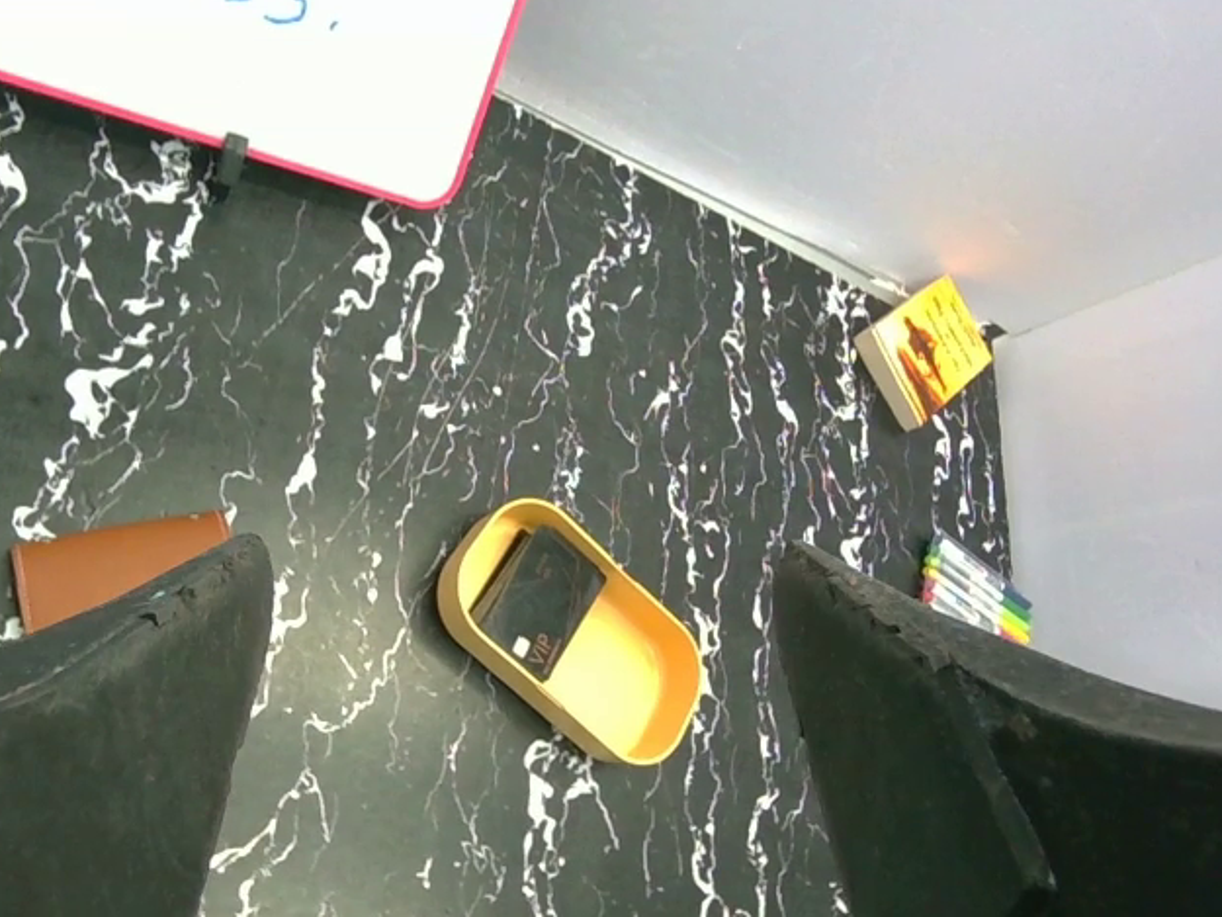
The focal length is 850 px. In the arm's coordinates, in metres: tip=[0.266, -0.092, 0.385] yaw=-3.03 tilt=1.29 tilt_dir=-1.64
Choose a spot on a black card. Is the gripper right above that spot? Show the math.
Black card: at (534, 603)
Going straight down, the gripper lands at: (175, 700)
Gap right in the picture ≈ 0.202 m
Gap up in the picture ≈ 0.067 m
Picture right, in the arm's axes = (cos(yaw), sin(yaw)) = (cos(-3.03), sin(-3.03)) = (-0.994, -0.111)
Picture up, in the arm's axes = (-sin(yaw), cos(yaw)) = (0.111, -0.994)
Move = gap right · picture right + gap up · picture up = 0.202 · (-0.994, -0.111) + 0.067 · (0.111, -0.994) = (-0.193, -0.089) m
Target = tip + move = (0.266, -0.092) + (-0.193, -0.089) = (0.073, -0.181) m
Distance to move = √((-0.193)² + (-0.089)²) = 0.213 m
Lined up (within 0.02 m)? 0.213 ≥ 0.02, so no
